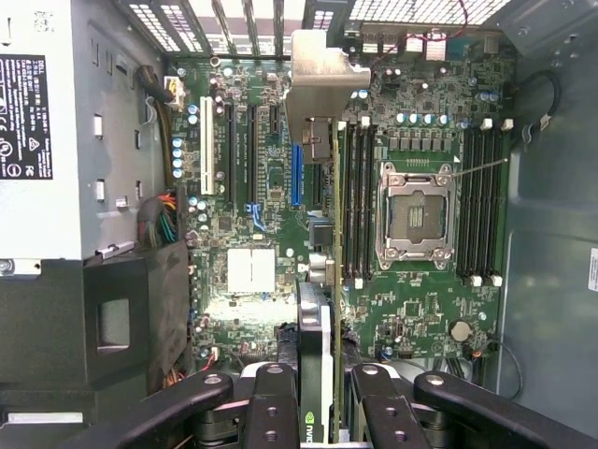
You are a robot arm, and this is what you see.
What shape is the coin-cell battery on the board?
Round
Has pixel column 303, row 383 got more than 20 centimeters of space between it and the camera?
nope
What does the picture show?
A gripper holds a graphics card over a green motherboard inside an open computer case.
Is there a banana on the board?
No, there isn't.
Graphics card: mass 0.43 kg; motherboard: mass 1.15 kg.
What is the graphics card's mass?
0.43 kg
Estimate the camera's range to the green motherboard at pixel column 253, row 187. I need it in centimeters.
34.4 centimeters
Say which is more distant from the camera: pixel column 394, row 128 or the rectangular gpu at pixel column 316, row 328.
pixel column 394, row 128
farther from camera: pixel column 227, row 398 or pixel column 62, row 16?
pixel column 62, row 16
